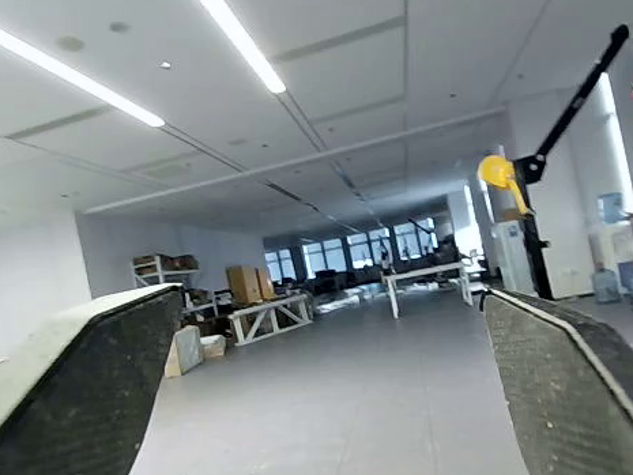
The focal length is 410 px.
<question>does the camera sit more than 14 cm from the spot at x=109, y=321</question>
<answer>no</answer>
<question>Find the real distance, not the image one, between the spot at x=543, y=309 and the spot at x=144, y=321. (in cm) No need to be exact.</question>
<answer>7 cm</answer>
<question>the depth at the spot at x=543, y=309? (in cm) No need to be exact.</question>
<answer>7 cm</answer>
